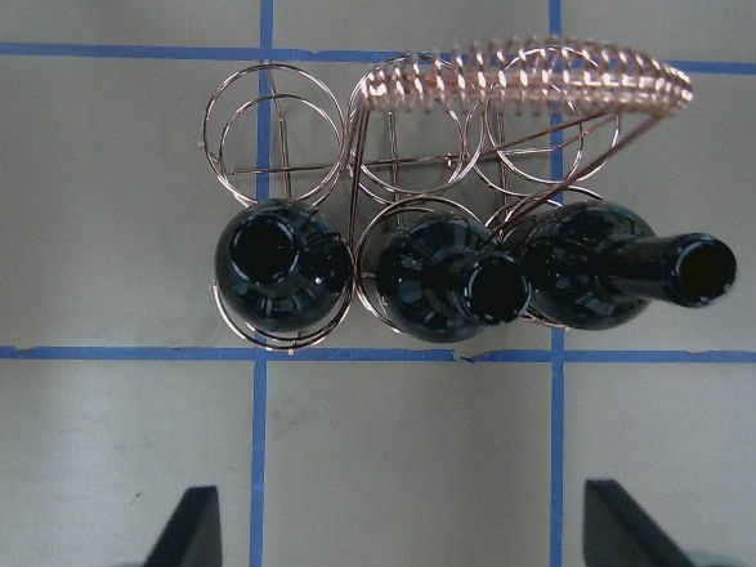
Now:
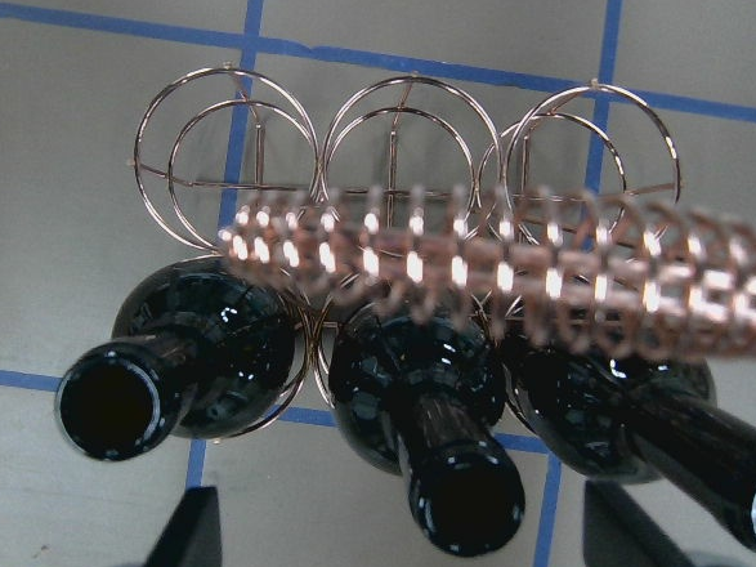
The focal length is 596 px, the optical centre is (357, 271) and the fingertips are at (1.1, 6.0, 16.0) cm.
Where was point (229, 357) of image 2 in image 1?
[309, 261]
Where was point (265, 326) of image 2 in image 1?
[328, 244]
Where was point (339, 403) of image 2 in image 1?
[389, 297]
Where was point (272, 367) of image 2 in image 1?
[335, 275]
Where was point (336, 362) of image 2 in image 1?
[380, 268]
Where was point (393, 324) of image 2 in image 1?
[418, 230]
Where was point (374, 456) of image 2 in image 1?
[421, 330]
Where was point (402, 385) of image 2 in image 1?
[434, 264]
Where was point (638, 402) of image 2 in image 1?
[602, 253]
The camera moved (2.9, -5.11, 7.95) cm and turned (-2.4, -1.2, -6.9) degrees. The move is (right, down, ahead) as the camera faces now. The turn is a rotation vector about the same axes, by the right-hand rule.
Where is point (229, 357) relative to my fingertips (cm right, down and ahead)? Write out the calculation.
Same point in image 1: (309, 261)
Lens distortion: small
Without the rotation = (309, 261) rotated by (2.4, 1.2, 6.9) degrees = (324, 231)
Shift in y = 231 − 357 = -126 px
Pixels from centre = 231 − 271 = -40 px
Depth = (focal length × move down − pixels from centre × move ahead) ÷ shift = (596 × (-5.11) − (-40) × 7.95) ÷ (-126) = (-3045.56 − (-318)) ÷ (-126) = -2727.56 ÷ (-126) = 21.6 cm
Right of the camera = (x − centre x) × depth ÷ focal length = (229 − 357) × 21.6 ÷ 596 = -4.6 cm
Down from the camera = (y − centre y) × depth ÷ focal length = (357 − 271) × 21.6 ÷ 596 = 3.1 cm
From the fingertips = (right, down, depth) − fingertips = (-4.6, 3.1, 21.6) − (1.1, 6.0, 16.0) = (-5.7, -2.9, 5.6) cm
Between the fingers? no
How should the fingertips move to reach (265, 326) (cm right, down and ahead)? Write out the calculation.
Same point in image 1: (328, 244)
Lens distortion: small
Without the rotation = (328, 244) rotated by (2.4, 1.2, 6.9) degrees = (345, 216)
Shift in y = 216 − 326 = -110 px
Pixels from centre = 216 − 271 = -55 px
Depth = (focal length × move down − pixels from centre × move ahead) ÷ shift = (596 × (-5.11) − (-55) × 7.95) ÷ (-110) = (-3045.56 − (-437.25)) ÷ (-110) = -2608.31 ÷ (-110) = 23.7 cm
Right of the camera = (x − centre x) × depth ÷ focal length = (265 − 357) × 23.7 ÷ 596 = -3.7 cm
Down from the camera = (y − centre y) × depth ÷ focal length = (326 − 271) × 23.7 ÷ 596 = 2.2 cm
From the fingertips = (right, down, depth) − fingertips = (-3.7, 2.2, 23.7) − (1.1, 6.0, 16.0) = (-4.8, -3.8, 7.7) cm
Between the fingers? no
